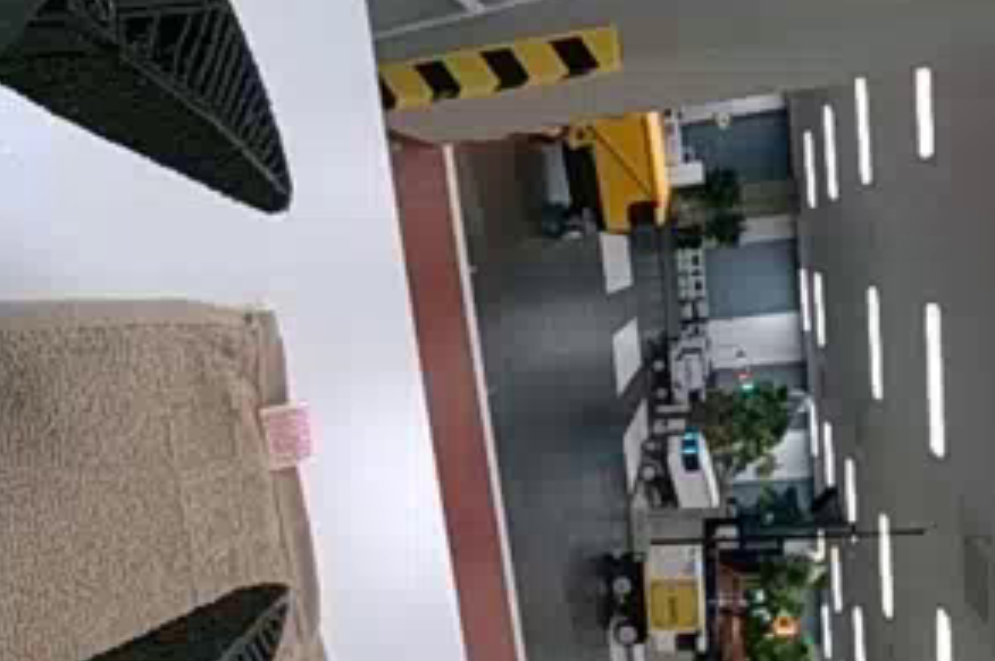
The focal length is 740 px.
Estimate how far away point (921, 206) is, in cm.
617.2
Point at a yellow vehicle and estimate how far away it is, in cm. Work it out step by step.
Position in the image: (621, 141)
Endpoints: (570, 181), (664, 169)
Span in the image = √((664 − 570)² + (181 − 169)²) = 95 px
True span ≈ 59.2 cm
Distance = focal length × true span / span in the image = 740 × 59.2 / 95 = 461.1 cm
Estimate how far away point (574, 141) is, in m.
4.38
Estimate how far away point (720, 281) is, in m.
10.26
